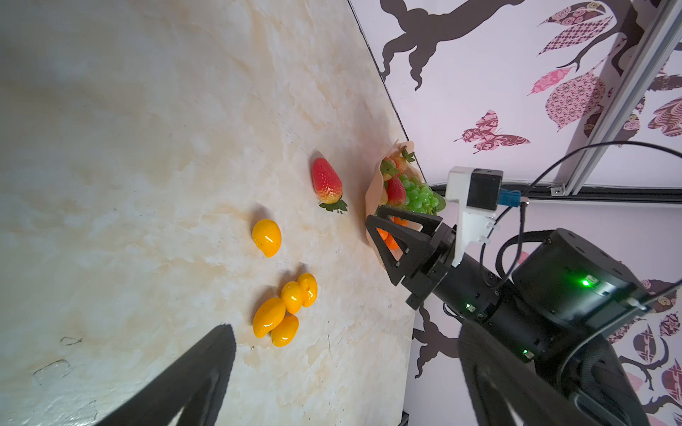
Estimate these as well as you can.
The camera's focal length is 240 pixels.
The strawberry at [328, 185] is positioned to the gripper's left.
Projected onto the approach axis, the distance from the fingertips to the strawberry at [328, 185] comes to 0.221 meters.
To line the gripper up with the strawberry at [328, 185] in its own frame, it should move 0.019 meters to the left and 0.029 meters down.
